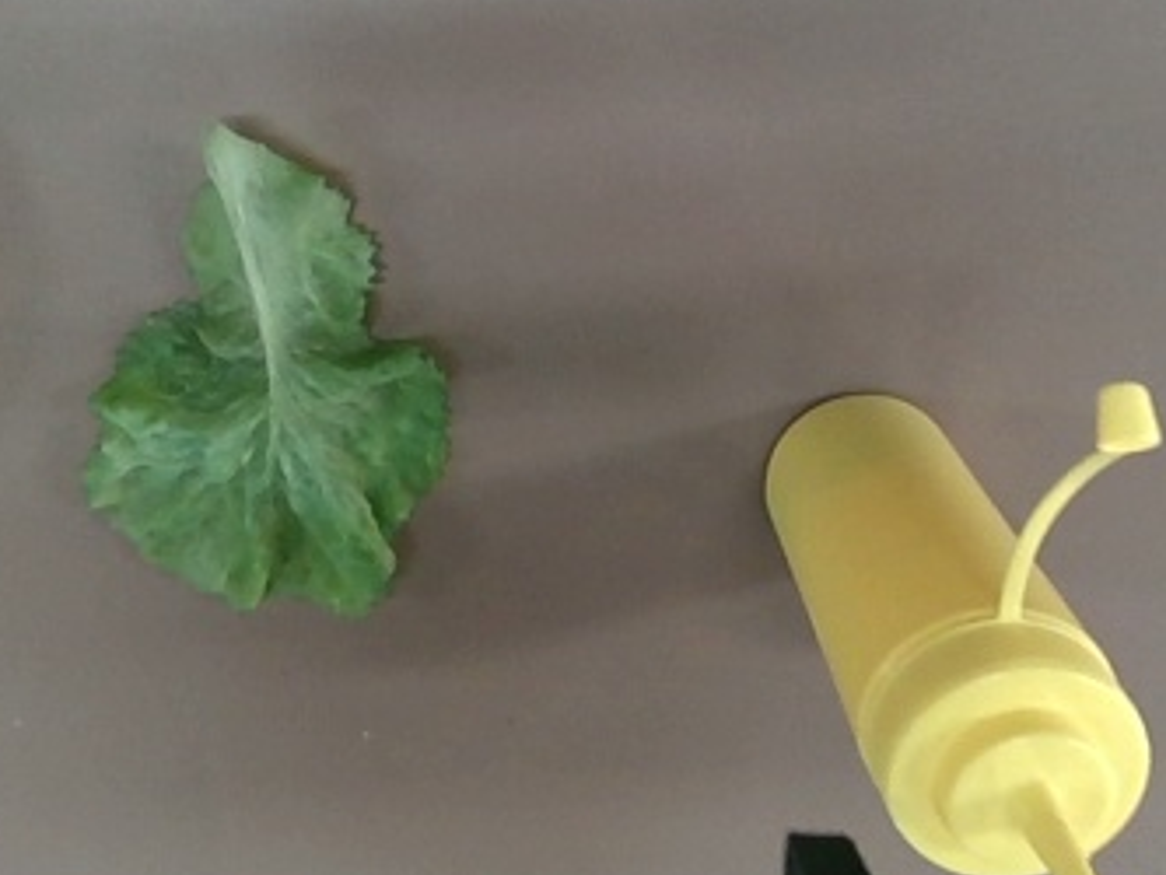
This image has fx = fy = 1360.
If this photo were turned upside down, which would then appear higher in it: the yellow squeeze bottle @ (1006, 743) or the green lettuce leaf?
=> the yellow squeeze bottle
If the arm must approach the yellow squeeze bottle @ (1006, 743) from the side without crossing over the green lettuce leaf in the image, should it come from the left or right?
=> right
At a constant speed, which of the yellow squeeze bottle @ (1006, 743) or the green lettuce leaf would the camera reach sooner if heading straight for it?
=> the yellow squeeze bottle
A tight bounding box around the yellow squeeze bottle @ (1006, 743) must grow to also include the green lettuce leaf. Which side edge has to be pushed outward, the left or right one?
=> left
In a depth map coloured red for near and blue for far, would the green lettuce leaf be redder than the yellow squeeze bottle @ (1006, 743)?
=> no
